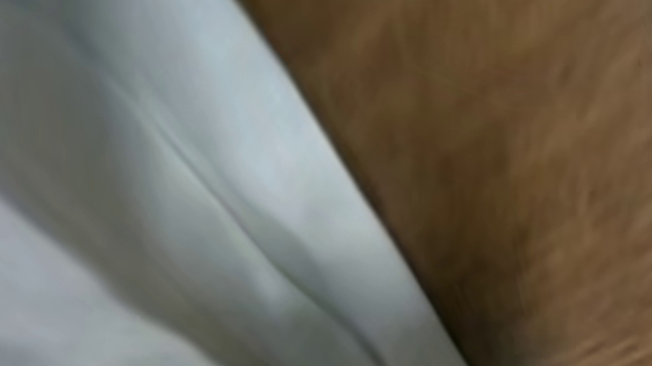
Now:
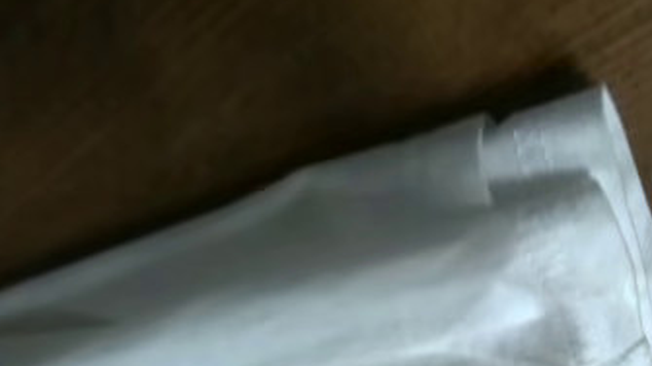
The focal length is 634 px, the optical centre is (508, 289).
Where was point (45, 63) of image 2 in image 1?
out of view
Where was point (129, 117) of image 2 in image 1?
out of view
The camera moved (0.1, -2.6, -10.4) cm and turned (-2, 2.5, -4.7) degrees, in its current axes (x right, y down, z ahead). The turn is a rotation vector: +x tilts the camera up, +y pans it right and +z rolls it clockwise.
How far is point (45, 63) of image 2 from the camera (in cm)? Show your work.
Match in image 1: out of view, so can't triangulate
Estimated depth ≈ 14.3 cm
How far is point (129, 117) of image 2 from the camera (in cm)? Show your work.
Match in image 1: out of view, so can't triangulate
Estimated depth ≈ 14.9 cm
